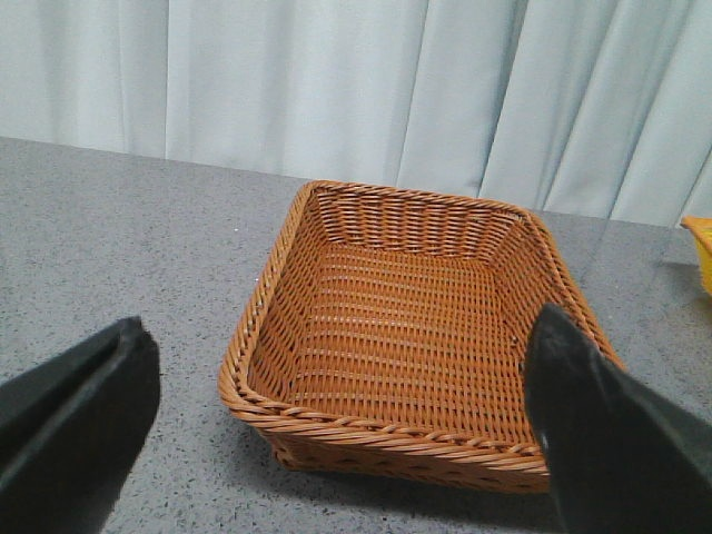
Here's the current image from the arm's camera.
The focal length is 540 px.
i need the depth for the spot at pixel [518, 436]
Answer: Maybe 0.357 metres.
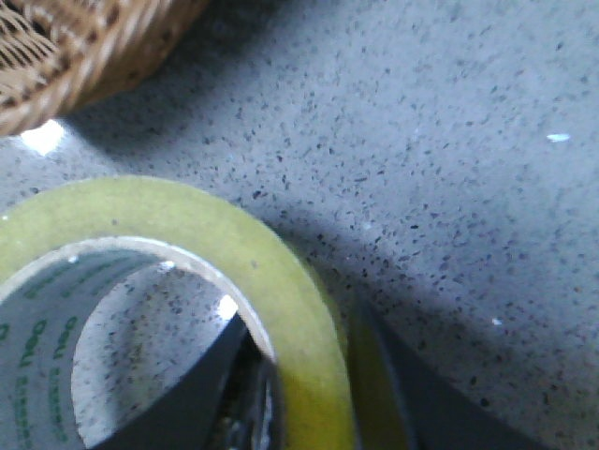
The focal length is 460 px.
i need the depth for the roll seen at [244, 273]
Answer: Maybe 0.098 metres.
